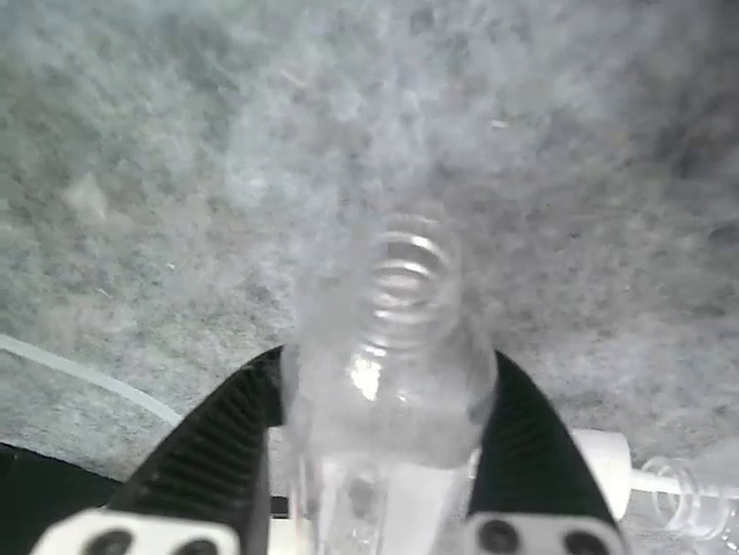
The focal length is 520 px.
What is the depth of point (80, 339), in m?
0.146
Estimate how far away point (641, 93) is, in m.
0.083
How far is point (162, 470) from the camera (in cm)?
9.0
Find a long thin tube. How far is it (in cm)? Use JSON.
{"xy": [29, 352], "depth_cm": 15.2}
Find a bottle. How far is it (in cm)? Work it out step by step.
Location: (388, 363)
Endpoints: (284, 387), (495, 380)
Size in pixels = √((495 - 284)² + (387 - 380)²) = 211 px
True size ≈ 4.8 cm
Depth = focal length · true size / size in pixels = 520 · 4.8 / 211 = 11.8 cm
